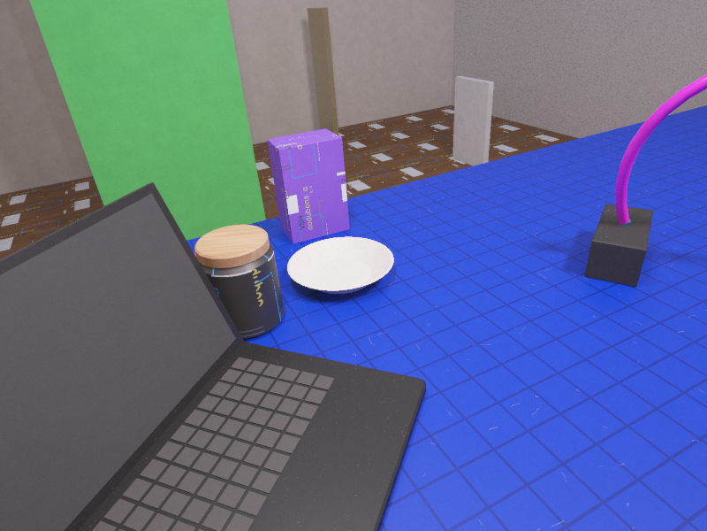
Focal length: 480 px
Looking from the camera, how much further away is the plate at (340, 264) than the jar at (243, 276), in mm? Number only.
173
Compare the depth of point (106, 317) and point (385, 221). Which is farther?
point (385, 221)
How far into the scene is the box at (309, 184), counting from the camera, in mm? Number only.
720
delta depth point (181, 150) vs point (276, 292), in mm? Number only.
1325
